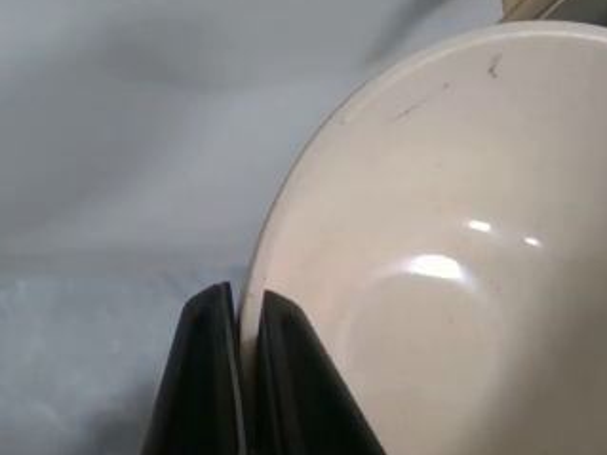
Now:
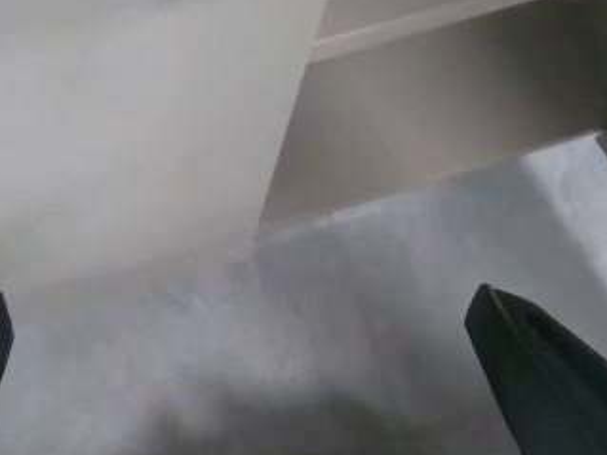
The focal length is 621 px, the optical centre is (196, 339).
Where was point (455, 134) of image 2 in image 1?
hidden
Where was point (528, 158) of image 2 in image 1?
hidden
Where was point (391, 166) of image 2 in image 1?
hidden
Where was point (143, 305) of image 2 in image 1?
[149, 285]
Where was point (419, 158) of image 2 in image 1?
hidden
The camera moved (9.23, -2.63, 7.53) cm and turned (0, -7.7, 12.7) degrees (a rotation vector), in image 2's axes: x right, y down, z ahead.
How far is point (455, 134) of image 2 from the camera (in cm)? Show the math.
Same point in image 1: hidden, so can't triangulate
Depth ≈ 63.6 cm
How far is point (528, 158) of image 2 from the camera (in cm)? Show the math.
Same point in image 1: hidden, so can't triangulate
Depth ≈ 74.2 cm
